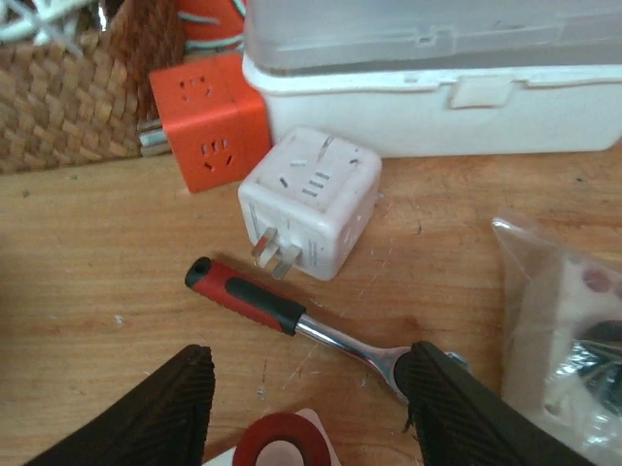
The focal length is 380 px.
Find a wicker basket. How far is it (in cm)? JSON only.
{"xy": [72, 111], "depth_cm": 22.3}
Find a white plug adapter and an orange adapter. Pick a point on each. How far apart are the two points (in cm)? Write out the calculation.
White plug adapter: at (307, 198), depth ≈ 17.8 cm
Orange adapter: at (212, 114), depth ≈ 21.3 cm
Difference across the image ≈ 7.4 cm
Depth difference = 21.3 - 17.8 = 3.5 cm
Total distance = sqrt(difference across the image^2 + depth difference^2) = sqrt(7.4^2 + 3.5^2) = 8.2 cm
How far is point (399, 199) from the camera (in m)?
0.250
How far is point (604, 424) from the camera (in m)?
0.135
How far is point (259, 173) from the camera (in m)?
0.188
